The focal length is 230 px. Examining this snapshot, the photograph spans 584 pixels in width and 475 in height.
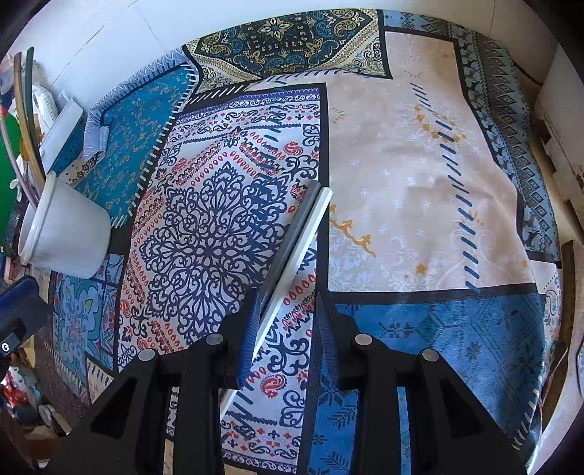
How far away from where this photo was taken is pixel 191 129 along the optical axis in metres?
0.20

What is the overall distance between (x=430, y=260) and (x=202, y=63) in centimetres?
33.8

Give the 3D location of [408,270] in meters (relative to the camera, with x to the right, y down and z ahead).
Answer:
(0.074, 0.017, 0.121)

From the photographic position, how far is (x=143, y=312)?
14.8 centimetres

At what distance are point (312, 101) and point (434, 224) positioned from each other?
0.487 feet

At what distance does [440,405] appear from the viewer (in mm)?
41

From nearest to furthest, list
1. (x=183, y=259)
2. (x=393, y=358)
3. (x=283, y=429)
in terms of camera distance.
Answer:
(x=393, y=358)
(x=283, y=429)
(x=183, y=259)

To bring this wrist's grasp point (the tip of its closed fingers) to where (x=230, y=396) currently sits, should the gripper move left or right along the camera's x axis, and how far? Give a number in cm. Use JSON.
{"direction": "left", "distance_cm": 3.6}

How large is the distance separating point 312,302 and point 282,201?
0.221 feet

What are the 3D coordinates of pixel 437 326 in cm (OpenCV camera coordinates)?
(9.1, 5.1, 10.6)

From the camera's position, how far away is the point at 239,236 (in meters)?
0.15

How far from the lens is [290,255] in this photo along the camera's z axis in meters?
0.13

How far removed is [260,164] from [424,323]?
15.9cm

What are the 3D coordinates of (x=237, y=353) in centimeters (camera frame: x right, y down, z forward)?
(-1.7, 3.9, 7.1)

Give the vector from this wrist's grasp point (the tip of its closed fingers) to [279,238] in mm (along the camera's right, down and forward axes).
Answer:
(-5, -39, 12)

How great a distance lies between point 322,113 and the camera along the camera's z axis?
0.559 feet

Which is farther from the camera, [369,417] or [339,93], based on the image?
[339,93]

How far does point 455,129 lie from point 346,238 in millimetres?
136

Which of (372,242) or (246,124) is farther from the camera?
(246,124)

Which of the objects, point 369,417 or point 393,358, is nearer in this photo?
point 369,417

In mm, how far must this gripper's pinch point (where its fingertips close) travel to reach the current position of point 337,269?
36

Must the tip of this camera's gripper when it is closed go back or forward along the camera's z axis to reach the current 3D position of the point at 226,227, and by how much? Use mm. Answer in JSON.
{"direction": "forward", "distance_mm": 25}

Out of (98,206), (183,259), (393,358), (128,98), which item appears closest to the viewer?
(393,358)

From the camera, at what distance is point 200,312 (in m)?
0.14

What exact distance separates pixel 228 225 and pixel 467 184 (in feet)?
0.60

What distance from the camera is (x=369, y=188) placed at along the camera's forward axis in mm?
139

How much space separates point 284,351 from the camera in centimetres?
12.1
